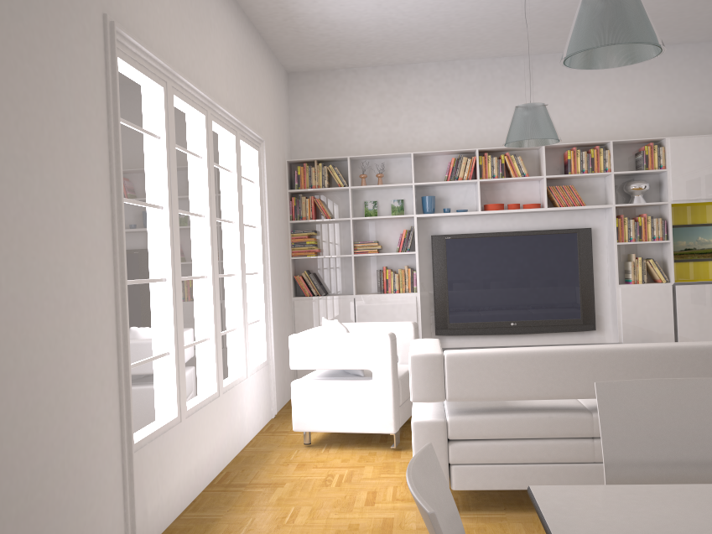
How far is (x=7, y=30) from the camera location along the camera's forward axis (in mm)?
2542

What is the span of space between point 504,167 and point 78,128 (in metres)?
5.42

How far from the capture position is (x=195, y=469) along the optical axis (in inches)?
173

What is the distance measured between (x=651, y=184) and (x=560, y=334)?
5.95ft

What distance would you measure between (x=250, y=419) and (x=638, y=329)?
13.5ft

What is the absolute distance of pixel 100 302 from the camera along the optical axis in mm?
3187

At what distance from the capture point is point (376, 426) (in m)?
5.31

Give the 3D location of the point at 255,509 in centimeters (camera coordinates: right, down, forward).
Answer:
(-56, 135, 413)

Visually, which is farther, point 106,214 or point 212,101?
point 212,101

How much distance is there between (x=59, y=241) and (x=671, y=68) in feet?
23.0

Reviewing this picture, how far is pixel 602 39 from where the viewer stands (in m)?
3.30

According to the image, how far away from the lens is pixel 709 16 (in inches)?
275

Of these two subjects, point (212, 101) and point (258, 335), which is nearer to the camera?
point (212, 101)

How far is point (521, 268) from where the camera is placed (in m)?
7.87

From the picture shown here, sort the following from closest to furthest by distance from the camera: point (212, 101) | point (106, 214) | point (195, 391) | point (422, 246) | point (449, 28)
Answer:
point (106, 214) → point (195, 391) → point (212, 101) → point (449, 28) → point (422, 246)

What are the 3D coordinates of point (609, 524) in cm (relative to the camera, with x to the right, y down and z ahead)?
(58, 59, 171)

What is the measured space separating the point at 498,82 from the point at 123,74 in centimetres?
523

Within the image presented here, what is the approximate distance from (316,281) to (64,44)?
5.11 m

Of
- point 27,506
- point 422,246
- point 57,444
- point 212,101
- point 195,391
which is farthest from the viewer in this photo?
point 422,246

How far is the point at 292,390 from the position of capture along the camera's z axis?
5467mm

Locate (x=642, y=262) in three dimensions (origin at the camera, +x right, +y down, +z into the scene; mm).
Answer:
(2902, -43, 7606)

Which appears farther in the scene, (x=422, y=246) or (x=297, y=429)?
(x=422, y=246)

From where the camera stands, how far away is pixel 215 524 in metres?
3.91
